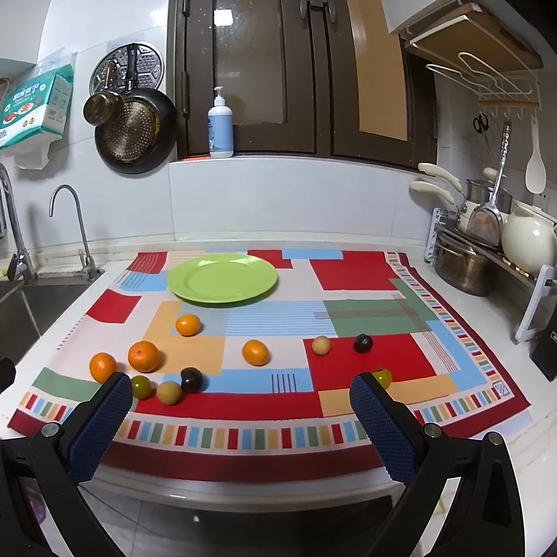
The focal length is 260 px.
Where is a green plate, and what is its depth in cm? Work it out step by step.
Location: (212, 277)
Endpoints: (167, 279), (277, 277)
Size in the image = sqrt((277 - 167)^2 + (279 - 277)^2) = 110 px
Physical size: about 21.7 cm
Depth = focal length * physical size / size in the image = 260 * 21.7 / 110 = 51.3 cm
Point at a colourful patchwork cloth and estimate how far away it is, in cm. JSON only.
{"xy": [281, 420], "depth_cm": 25.4}
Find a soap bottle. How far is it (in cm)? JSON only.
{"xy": [219, 115], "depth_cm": 50.8}
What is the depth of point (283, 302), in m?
0.464
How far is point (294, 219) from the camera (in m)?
0.626
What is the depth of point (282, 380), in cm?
30.5
